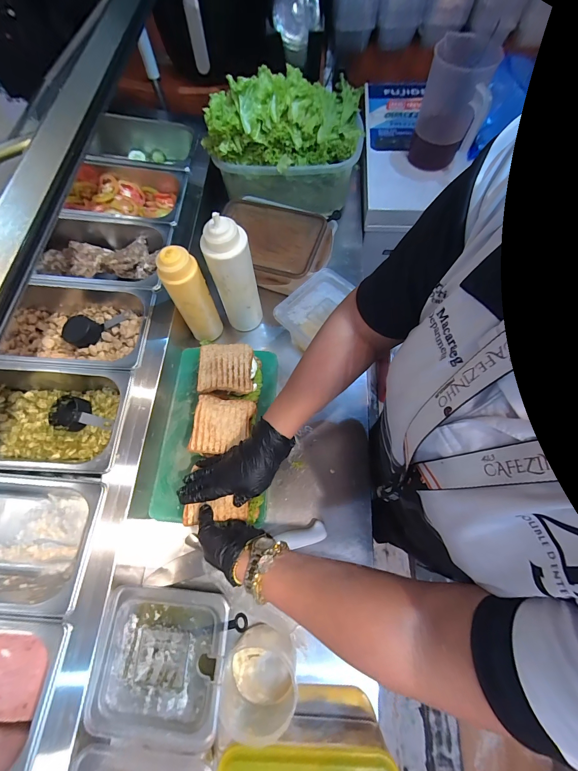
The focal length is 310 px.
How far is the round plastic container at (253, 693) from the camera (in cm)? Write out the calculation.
Edge pixels: (269, 626), (248, 745)
Real size ≈ 17.5 cm
Size in pixels = sqrt((269 - 248)^2 + (745 - 626)^2) = 121 px
Distance = focal length * real size / size in pixels = 310 * 17.5 / 121 = 44.8 cm
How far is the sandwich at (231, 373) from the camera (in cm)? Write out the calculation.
Edge pixels: (198, 369), (257, 369)
Real size ≈ 11.2 cm
Size in pixels = 257 - 198 = 59 px
Distance = focal length * real size / size in pixels = 310 * 11.2 / 59 = 58.8 cm
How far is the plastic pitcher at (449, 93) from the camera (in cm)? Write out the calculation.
Edge pixels: (474, 32), (433, 171)
Real size ≈ 32.3 cm
Size in pixels = sqrt((474 - 433)^2 + (171 - 32)^2) = 145 px
Distance = focal length * real size / size in pixels = 310 * 32.3 / 145 = 69.1 cm
